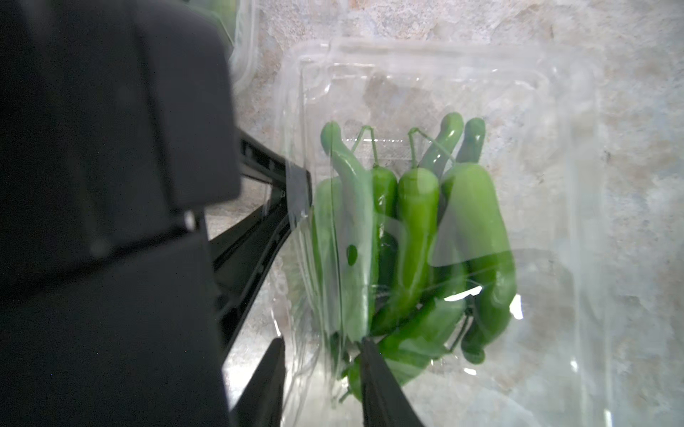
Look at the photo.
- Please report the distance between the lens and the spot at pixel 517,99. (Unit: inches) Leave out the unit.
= 6.9
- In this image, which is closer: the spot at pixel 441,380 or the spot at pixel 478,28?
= spot at pixel 441,380
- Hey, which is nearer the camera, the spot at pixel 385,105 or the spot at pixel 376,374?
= spot at pixel 376,374
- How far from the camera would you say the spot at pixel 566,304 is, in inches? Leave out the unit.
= 6.3
